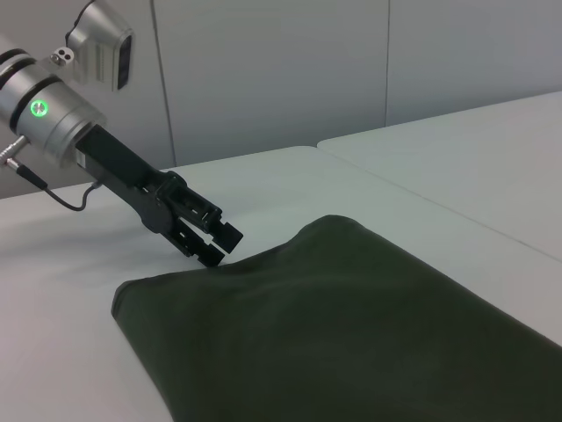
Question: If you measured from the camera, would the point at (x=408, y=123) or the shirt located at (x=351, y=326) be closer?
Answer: The shirt located at (x=351, y=326)

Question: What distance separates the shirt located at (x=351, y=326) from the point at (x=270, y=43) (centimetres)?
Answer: 62.2 cm

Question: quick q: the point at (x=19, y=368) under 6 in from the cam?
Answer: No

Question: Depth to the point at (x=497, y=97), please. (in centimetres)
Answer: 107.1 cm

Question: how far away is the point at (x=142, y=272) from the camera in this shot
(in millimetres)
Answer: 505 mm

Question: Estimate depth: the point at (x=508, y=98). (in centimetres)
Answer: 107.8 cm

